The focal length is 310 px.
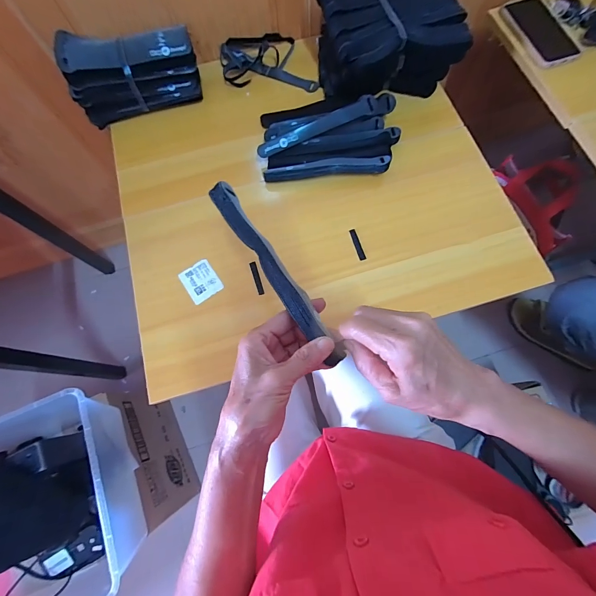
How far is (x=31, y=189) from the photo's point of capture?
29.84 inches

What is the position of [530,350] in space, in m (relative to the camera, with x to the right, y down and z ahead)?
(0.674, 0.152, 0.909)

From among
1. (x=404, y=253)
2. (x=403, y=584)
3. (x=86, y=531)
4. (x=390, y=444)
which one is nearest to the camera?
(x=403, y=584)

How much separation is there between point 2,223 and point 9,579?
90.0cm

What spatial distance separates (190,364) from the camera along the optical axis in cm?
44.8

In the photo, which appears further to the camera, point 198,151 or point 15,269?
point 15,269

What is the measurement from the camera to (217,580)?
25.3 centimetres

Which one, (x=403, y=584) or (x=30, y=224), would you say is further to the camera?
(x=30, y=224)

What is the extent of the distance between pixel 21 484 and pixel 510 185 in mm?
1095

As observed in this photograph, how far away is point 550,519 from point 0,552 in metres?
0.696

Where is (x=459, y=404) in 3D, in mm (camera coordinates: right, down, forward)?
(119, 79, 233)

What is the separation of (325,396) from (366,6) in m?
0.619

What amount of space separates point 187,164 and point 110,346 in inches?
30.49

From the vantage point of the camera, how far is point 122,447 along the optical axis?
59.4cm

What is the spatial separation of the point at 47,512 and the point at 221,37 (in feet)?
2.797

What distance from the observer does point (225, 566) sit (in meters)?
0.256

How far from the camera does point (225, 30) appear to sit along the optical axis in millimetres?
578

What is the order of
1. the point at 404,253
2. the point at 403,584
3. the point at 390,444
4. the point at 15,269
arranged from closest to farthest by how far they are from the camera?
the point at 403,584, the point at 390,444, the point at 404,253, the point at 15,269

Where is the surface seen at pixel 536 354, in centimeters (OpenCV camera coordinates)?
(68.2, 16.1, 90.0)

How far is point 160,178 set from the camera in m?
0.562

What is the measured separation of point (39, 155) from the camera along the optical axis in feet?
2.267

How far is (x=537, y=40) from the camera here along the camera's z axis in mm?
600
